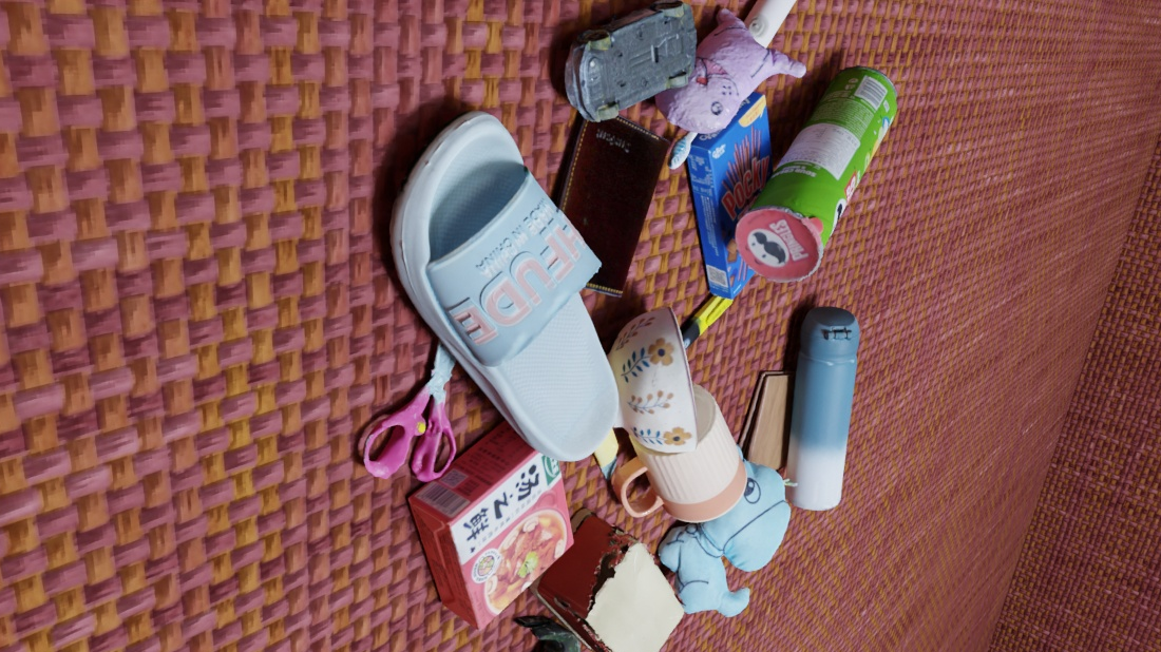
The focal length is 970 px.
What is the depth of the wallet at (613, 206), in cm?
68.2
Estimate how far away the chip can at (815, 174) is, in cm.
82.6
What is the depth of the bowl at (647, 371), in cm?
74.7
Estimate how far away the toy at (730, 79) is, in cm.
70.0
